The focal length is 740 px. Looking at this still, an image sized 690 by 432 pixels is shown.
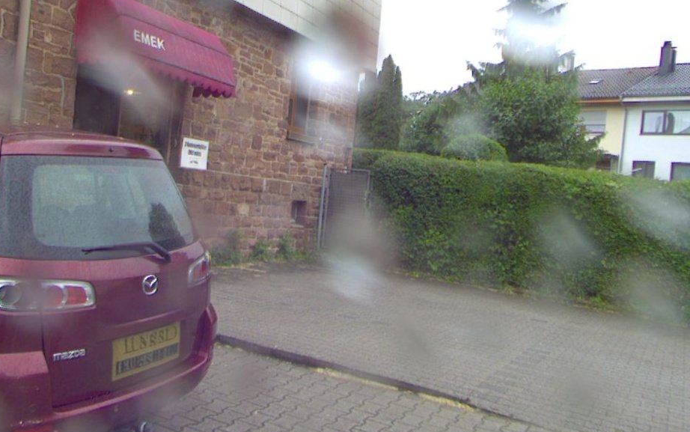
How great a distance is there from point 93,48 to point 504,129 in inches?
510

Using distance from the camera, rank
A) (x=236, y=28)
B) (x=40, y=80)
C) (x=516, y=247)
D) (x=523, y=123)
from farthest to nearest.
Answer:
(x=523, y=123), (x=516, y=247), (x=236, y=28), (x=40, y=80)

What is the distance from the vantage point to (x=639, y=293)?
11794 millimetres

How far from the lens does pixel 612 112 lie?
42427mm

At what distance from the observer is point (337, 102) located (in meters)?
14.7

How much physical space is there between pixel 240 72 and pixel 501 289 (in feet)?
17.9

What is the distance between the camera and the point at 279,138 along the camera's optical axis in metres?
12.8

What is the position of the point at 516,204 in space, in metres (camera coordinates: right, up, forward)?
(2.84, 0.18, 12.54)

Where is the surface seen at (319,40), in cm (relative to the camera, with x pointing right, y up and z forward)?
(-46, 303, 1323)

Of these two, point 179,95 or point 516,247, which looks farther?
point 516,247

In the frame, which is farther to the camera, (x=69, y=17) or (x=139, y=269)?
(x=69, y=17)

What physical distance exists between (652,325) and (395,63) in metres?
30.4

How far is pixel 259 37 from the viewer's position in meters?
11.8

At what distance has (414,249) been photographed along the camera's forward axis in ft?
43.2

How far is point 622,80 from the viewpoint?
45258 millimetres

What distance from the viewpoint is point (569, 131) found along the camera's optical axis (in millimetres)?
19590

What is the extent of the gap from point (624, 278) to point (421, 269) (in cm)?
324

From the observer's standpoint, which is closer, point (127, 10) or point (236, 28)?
point (127, 10)

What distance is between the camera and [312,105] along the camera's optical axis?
14.0 meters

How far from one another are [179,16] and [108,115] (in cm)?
177

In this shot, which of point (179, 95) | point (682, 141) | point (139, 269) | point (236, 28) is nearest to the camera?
point (139, 269)

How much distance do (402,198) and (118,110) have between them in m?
5.74

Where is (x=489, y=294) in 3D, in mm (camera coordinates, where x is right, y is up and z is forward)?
(2307, -1213, 12124)
